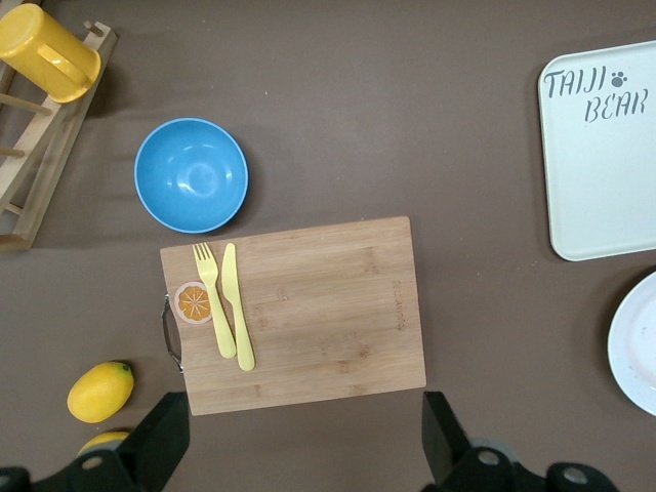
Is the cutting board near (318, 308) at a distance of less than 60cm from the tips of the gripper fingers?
yes

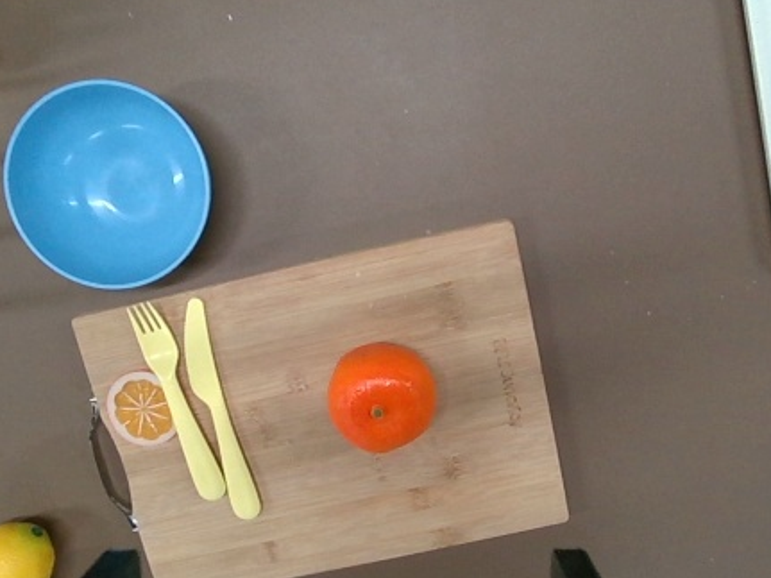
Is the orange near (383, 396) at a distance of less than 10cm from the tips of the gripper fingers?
no

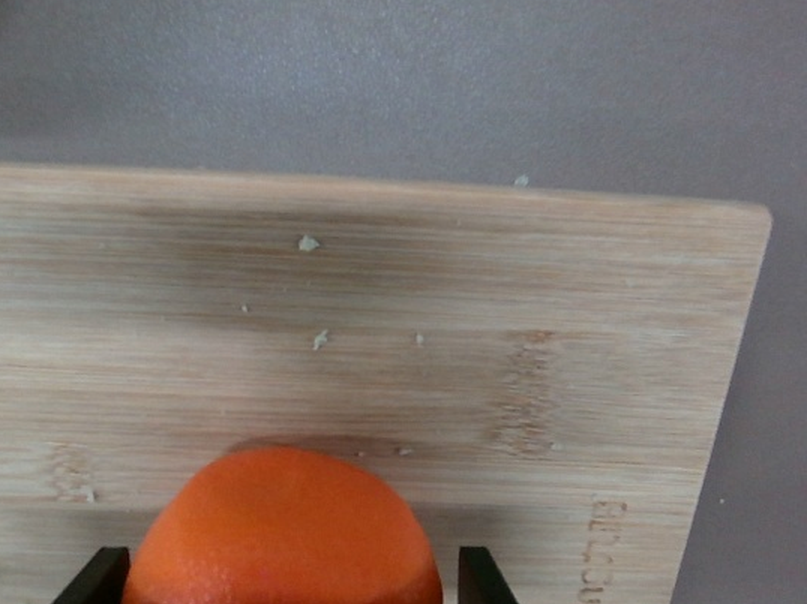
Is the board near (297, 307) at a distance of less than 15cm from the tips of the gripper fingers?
yes

